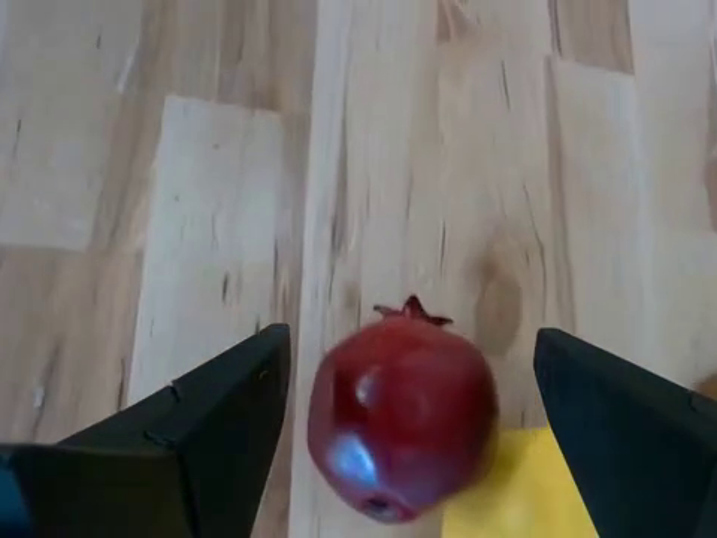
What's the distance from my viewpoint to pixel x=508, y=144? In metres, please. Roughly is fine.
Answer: about 0.17 metres
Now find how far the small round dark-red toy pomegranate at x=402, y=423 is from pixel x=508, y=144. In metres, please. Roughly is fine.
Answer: about 0.11 metres
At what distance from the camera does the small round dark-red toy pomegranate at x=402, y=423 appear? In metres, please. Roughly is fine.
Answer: about 0.10 metres
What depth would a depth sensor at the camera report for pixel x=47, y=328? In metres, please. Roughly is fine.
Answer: about 0.13 metres
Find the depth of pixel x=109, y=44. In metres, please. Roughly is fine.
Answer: about 0.15 metres
